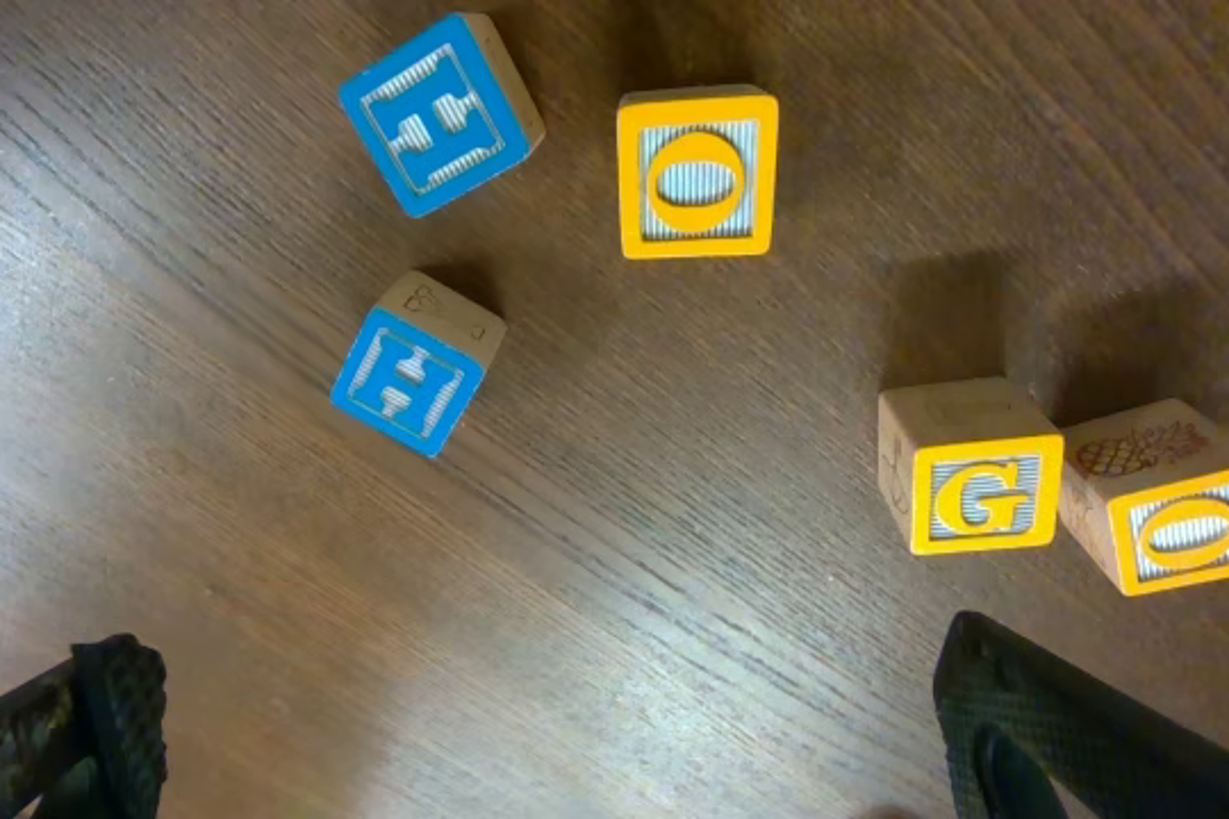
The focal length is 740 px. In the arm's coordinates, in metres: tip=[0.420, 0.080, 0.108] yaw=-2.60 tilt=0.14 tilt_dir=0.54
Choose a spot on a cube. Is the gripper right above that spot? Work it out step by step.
Cube: at (695, 133)
Where the gripper would land: (584, 349)
Error right in the image ≈ 0.021 m
Error up in the image ≈ 0.058 m
Image right, in the arm's axes = (cos(yaw), sin(yaw)) = (cos(-2.60), sin(-2.60)) = (-0.857, -0.516)
Image up, in the arm's axes = (-sin(yaw), cos(yaw)) = (0.516, -0.857)
Move = error right × image right + error up × image up = 0.021 × (-0.857, -0.516) + 0.058 × (0.516, -0.857) = (0.012, -0.061) m
Goal = tip + move = (0.420, 0.080) + (0.012, -0.061) = (0.432, 0.019) m
Length of the move = √(0.012² + (-0.061)²) = 0.062 m
Lined up (within 0.02 m)? 0.062 ≥ 0.02, so no
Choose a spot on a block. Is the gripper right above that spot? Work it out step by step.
Block: at (968, 435)
Where the gripper would land: (584, 349)
Error right in the image ≈ 0.088 m
Error up in the image ≈ -0.005 m
Image right, in the arm's axes = (cos(yaw), sin(yaw)) = (cos(-2.60), sin(-2.60)) = (-0.857, -0.516)
Image up, in the arm's axes = (-sin(yaw), cos(yaw)) = (0.516, -0.857)
Move = error right × image right + error up × image up = 0.088 × (-0.857, -0.516) + (-0.005) × (0.516, -0.857) = (-0.078, -0.041) m
Goal = tip + move = (0.420, 0.080) + (-0.078, -0.041) = (0.342, 0.039) m
Length of the move = √((-0.078)² + (-0.041)²) = 0.088 m
Lined up (within 0.02 m)? 0.088 ≥ 0.02, so no
